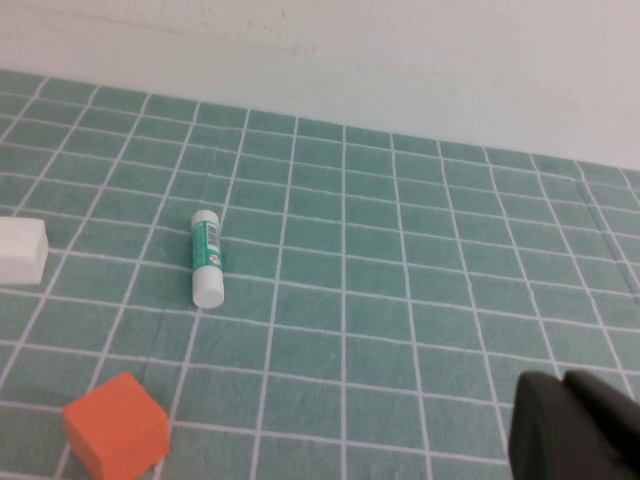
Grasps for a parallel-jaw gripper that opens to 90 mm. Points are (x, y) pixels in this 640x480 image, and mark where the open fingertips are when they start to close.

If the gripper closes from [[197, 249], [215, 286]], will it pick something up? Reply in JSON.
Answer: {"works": false, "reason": "too_narrow"}

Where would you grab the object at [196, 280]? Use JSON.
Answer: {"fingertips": [[175, 262], [233, 263]]}

